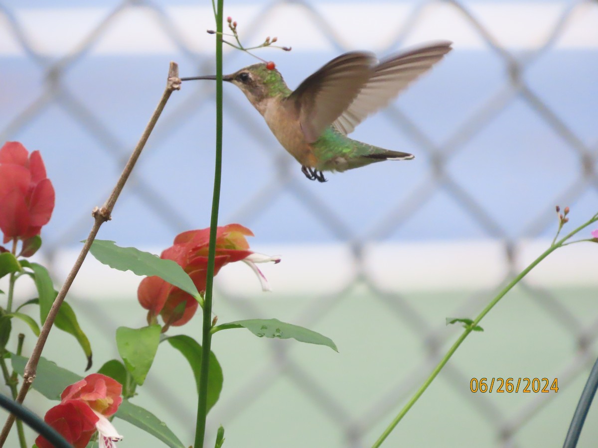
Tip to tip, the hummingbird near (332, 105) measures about 102 millimeters.
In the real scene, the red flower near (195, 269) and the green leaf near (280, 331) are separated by 47 millimeters, point to point.
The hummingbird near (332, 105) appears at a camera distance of 366 millimeters.
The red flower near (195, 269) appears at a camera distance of 335 millimeters.
